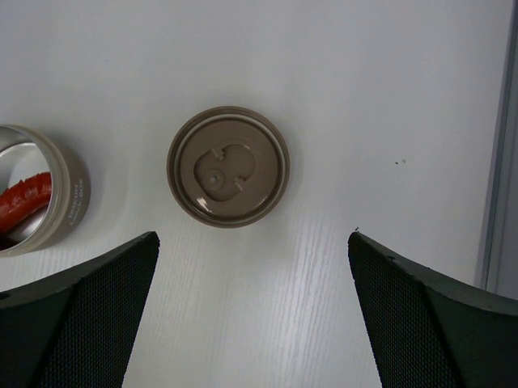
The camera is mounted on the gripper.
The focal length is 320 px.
width check, the brown round lid near [229, 159] vs 20 centimetres: is it wider
no
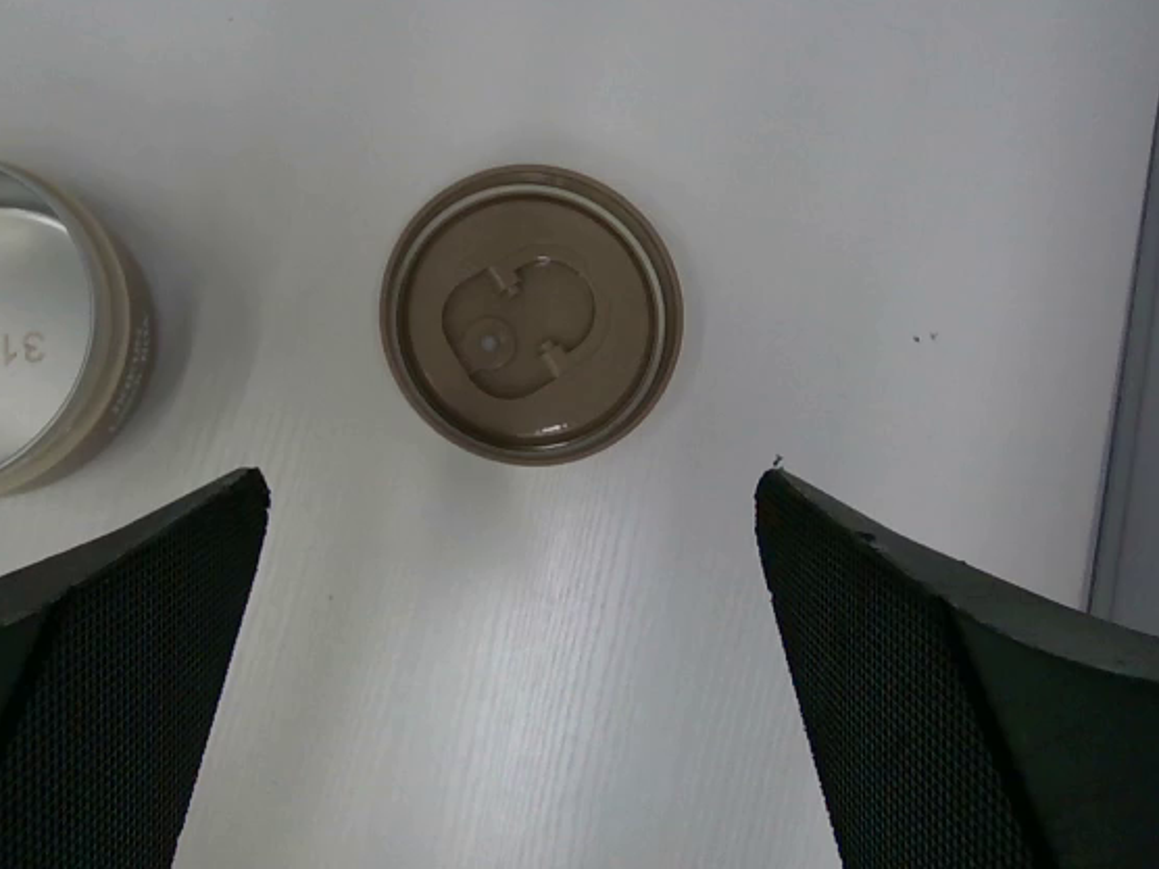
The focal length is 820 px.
width check, the brown lid near [532, 305] vs 6 centimetres: is it wider
yes
